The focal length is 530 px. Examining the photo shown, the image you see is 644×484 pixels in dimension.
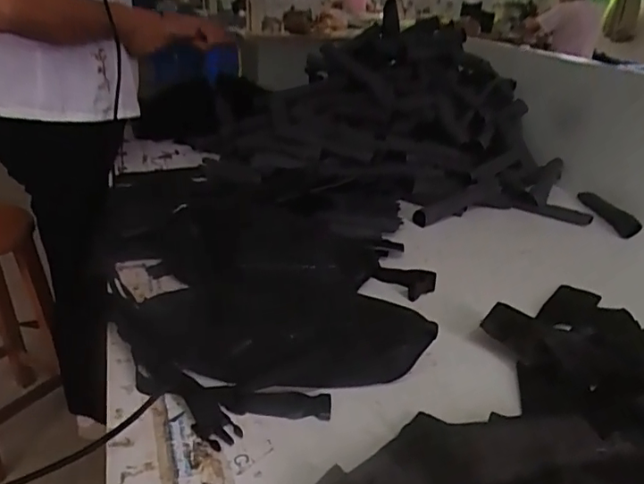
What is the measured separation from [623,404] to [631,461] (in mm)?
60

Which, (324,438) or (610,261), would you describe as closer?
(324,438)

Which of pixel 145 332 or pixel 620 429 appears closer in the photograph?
pixel 620 429

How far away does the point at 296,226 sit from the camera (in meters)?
0.804

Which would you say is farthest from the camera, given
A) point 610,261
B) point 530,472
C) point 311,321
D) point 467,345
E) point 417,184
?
point 417,184

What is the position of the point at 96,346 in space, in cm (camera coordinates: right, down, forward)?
(-54.5, 25.3, 128.6)

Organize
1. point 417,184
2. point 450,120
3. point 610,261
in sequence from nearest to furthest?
point 610,261 < point 417,184 < point 450,120

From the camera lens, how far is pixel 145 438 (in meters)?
0.461

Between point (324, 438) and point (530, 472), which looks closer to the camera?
point (530, 472)

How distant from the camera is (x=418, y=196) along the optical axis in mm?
942

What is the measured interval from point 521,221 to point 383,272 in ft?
1.147

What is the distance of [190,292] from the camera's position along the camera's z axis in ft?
1.845

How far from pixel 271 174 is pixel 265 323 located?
47.0cm

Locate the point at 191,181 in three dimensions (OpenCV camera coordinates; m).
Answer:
(-0.263, -0.122, 1.071)

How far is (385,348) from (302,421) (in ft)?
0.332

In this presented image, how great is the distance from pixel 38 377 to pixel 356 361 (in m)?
1.563

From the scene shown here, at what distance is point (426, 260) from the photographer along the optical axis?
2.547 feet

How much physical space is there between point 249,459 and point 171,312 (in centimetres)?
17.5

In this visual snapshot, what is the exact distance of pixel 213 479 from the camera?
0.425 metres

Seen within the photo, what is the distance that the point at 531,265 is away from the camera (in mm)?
823

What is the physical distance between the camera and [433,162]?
98.0 centimetres

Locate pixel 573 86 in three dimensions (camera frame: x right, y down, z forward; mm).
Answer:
(509, -314, 1066)

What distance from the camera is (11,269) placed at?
147.0cm
